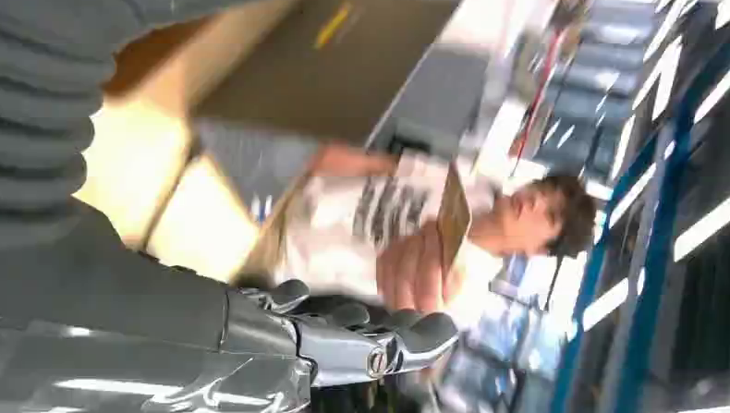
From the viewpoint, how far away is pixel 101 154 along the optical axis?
400 millimetres

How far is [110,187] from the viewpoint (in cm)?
42.6

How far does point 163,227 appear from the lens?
524 mm

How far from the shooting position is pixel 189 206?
1.819 feet

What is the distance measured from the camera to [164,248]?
0.54m

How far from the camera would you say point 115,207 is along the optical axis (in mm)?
441

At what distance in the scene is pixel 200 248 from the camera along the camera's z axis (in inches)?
24.31
